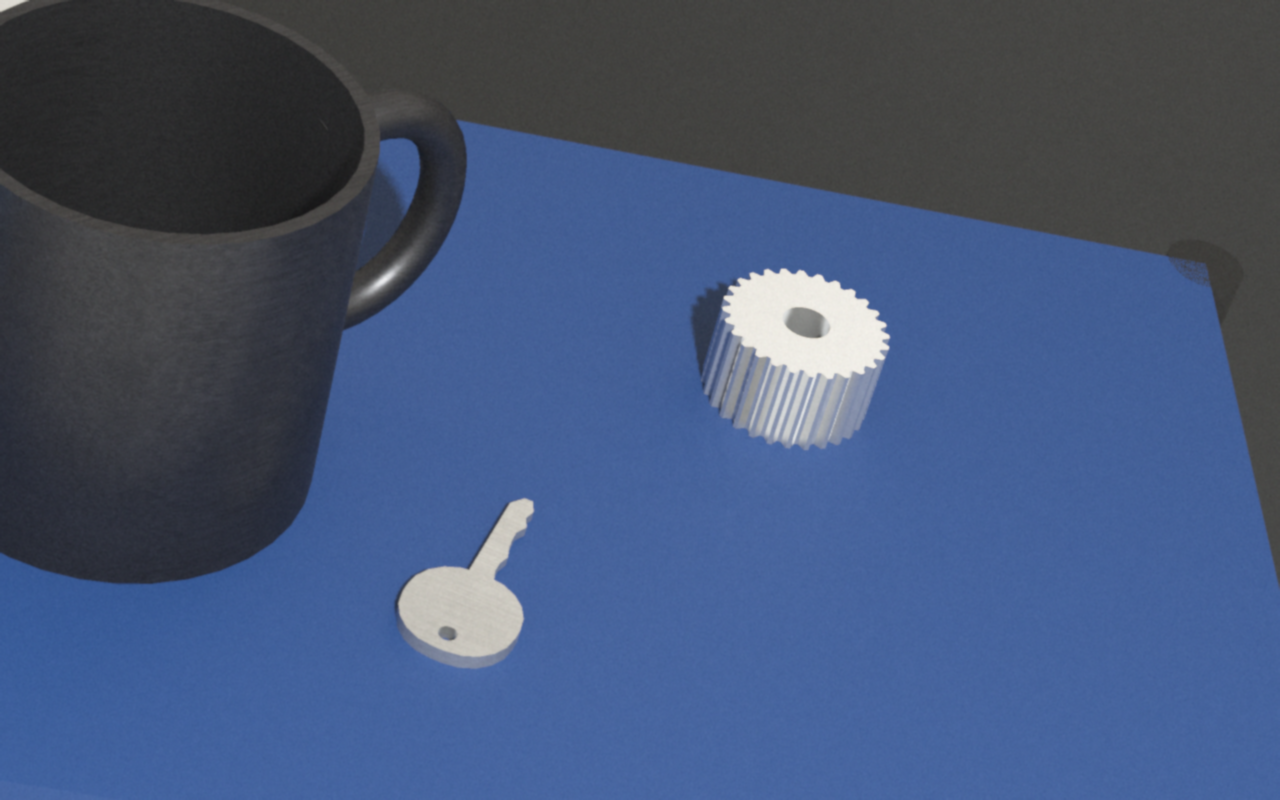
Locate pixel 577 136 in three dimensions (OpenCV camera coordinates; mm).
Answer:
(-30, -125, 1445)

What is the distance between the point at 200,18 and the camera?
0.602 meters

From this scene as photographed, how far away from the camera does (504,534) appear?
0.623 meters

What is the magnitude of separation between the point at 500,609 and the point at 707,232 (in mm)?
153

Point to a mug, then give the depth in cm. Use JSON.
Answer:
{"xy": [180, 332], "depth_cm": 55.3}

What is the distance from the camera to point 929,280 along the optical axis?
0.732 m

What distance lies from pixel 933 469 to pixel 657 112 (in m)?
0.729

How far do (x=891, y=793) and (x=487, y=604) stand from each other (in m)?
0.088

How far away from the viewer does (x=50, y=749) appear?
555mm

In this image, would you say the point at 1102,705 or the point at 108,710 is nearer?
the point at 108,710

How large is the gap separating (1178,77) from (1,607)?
64.8cm

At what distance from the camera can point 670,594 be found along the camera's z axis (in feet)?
2.049

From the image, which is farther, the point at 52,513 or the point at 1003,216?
the point at 1003,216

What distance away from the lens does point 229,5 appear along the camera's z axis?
0.602 metres

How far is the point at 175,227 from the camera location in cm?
63.4

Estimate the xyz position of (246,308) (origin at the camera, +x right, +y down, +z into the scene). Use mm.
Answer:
(-72, -17, 556)

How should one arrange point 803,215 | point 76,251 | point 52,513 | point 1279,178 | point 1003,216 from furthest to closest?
point 1003,216 > point 1279,178 > point 803,215 > point 52,513 > point 76,251

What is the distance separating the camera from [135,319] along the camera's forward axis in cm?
55.0
